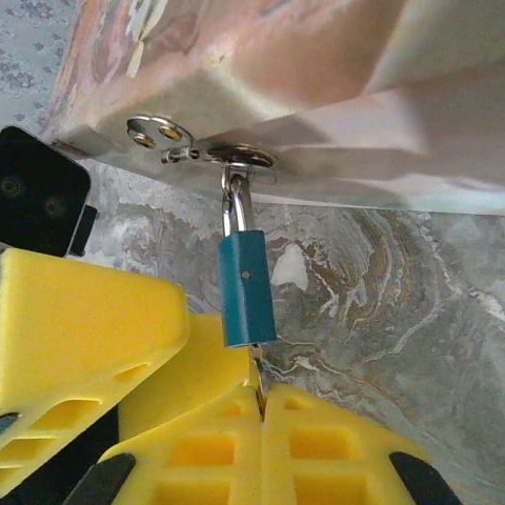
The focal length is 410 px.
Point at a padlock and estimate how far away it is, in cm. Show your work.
Pixel: (242, 260)
Edge pixels: (233, 174), (251, 345)
Size in pixels = √((251 − 233)² + (345 − 174)²) = 172 px
Actual size ≈ 3.9 cm
Distance from the camera = focal length × actual size / size in pixels = 410 × 3.9 / 172 = 9.3 cm
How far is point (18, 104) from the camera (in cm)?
61.4
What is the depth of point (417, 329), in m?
0.114
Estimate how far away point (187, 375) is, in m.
0.127
